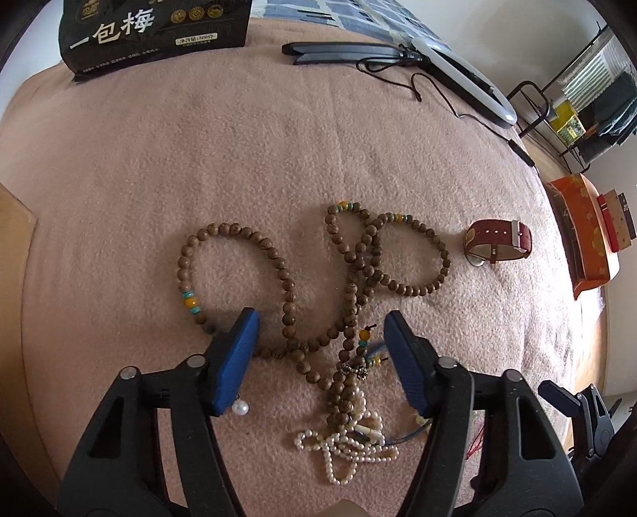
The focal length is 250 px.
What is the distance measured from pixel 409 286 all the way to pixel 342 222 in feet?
0.19

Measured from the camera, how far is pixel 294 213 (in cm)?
14.5

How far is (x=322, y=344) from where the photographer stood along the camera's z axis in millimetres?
122

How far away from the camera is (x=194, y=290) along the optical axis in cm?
11.6

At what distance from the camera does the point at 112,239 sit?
0.11 m

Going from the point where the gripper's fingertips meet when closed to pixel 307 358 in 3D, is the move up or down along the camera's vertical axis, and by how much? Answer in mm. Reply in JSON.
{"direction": "down", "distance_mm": 22}

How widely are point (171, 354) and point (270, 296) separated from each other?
0.208 feet

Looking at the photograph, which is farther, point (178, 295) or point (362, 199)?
point (362, 199)

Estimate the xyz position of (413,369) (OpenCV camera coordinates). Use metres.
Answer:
(0.034, 0.042, 0.076)

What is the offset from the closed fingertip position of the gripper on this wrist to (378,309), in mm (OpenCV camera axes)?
(35, 0, 9)

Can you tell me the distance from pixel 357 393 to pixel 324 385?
0.79 inches

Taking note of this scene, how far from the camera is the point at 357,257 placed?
141mm

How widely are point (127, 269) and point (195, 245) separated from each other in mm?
45

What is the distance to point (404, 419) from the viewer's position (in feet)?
0.39

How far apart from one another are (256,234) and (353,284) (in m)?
0.06

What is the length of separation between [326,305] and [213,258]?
0.07 metres

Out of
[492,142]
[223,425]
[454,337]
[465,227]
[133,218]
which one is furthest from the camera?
[492,142]

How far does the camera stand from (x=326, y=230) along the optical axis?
0.480ft

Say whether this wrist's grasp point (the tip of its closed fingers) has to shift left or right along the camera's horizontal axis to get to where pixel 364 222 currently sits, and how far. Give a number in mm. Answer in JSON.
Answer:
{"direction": "right", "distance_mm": 29}

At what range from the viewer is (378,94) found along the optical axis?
0.704ft

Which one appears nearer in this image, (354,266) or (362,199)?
(354,266)

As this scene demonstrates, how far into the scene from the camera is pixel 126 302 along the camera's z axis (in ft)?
0.34

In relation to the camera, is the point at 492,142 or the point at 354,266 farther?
the point at 492,142

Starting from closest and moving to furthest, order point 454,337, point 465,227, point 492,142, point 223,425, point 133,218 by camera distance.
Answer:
point 223,425
point 133,218
point 454,337
point 465,227
point 492,142

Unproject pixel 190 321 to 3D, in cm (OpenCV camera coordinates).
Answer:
(-6.6, 3.7, 11.1)

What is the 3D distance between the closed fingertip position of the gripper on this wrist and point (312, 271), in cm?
2.4

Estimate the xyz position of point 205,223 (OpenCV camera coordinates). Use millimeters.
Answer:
(-65, -15, 129)
